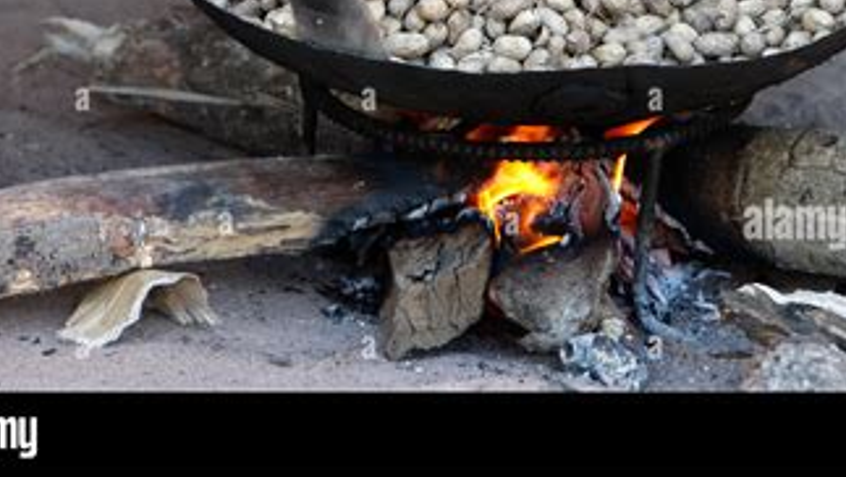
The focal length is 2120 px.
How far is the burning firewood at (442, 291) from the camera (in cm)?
270.3
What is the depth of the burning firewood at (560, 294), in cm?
270.9
